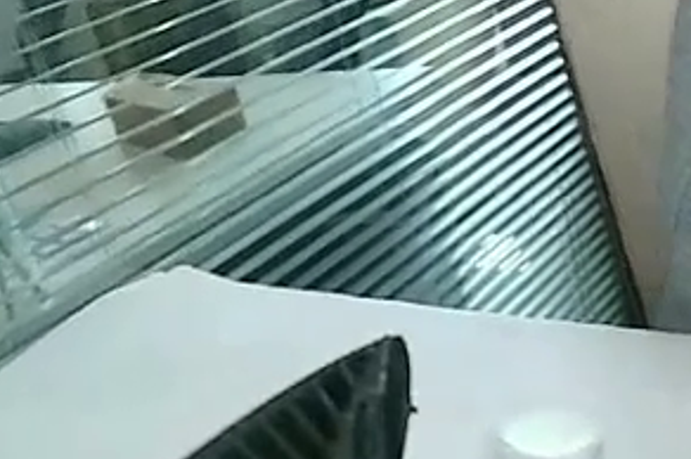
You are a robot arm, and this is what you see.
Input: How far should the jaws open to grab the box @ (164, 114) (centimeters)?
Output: 6.9
